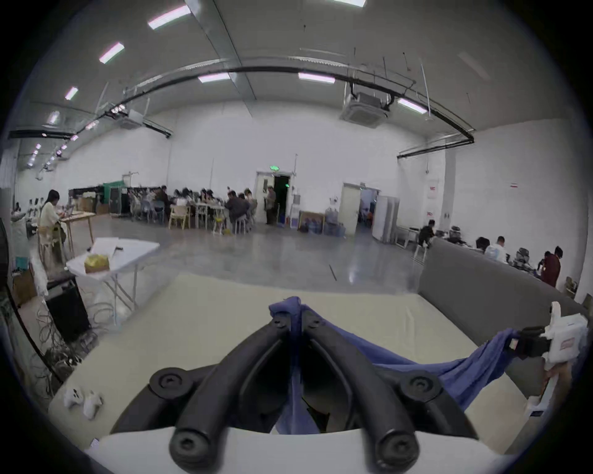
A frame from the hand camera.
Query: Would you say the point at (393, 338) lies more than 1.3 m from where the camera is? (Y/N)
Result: N
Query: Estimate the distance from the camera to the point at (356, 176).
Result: Somewhere near 6.86 m.
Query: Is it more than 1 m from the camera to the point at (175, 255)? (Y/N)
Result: Y
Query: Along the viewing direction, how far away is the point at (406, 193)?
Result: Somewhere near 6.99 m.
